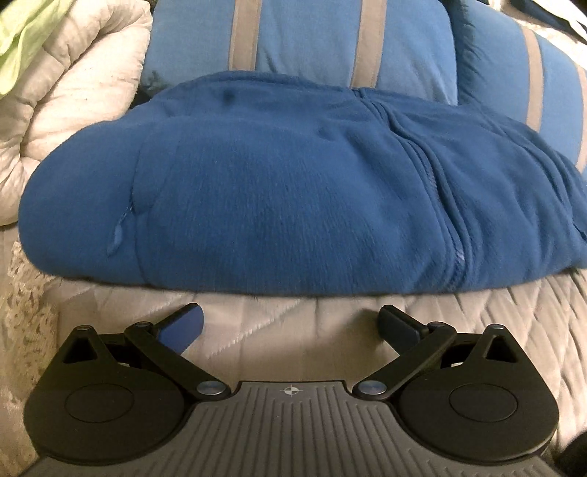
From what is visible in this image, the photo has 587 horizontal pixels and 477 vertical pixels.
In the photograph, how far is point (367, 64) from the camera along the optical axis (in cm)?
35.3

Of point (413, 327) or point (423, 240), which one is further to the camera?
point (423, 240)

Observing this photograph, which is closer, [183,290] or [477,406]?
[477,406]

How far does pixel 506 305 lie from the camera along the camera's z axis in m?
0.14

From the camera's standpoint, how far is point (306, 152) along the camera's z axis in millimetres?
138

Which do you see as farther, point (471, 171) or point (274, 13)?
point (274, 13)

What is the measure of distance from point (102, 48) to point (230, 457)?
17.81 inches

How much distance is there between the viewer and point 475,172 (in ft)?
0.49

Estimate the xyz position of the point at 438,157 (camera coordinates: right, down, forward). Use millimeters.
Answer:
(96, -56, 152)

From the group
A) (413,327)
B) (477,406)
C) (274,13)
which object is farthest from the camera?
(274,13)

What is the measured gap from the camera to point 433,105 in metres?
0.25

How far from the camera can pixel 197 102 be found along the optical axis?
0.770 feet

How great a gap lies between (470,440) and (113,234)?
0.518 feet

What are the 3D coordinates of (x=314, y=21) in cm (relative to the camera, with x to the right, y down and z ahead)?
(3.7, -35.1, 32.1)

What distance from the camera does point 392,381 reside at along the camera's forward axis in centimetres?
6.2

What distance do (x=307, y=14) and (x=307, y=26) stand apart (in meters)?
0.02

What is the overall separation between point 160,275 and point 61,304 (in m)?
0.08

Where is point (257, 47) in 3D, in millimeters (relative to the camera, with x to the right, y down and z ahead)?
(-51, -307, 341)

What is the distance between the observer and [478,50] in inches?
12.43

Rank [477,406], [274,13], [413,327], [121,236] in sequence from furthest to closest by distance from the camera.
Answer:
1. [274,13]
2. [121,236]
3. [413,327]
4. [477,406]

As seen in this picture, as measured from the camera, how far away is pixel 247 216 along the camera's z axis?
0.12 metres

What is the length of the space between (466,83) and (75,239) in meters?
0.59

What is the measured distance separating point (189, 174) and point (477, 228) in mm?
158
